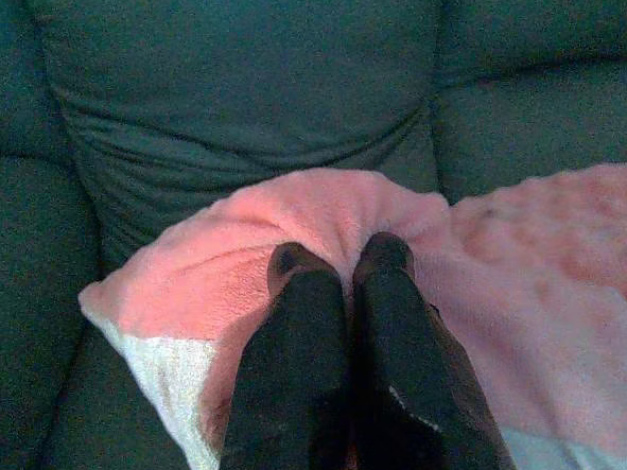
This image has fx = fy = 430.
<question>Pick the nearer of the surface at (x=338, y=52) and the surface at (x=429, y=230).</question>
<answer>The surface at (x=429, y=230)</answer>
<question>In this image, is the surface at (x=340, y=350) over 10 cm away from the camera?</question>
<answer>No</answer>
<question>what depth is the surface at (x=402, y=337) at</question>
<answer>6 cm</answer>
